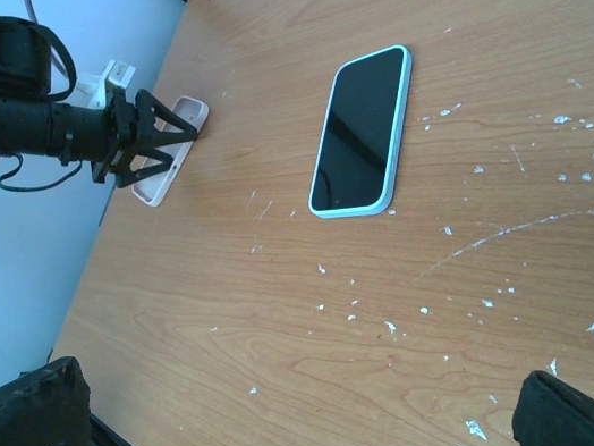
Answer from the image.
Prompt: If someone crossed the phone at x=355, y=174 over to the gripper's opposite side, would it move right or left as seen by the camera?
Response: left

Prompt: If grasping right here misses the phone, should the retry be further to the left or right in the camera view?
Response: right

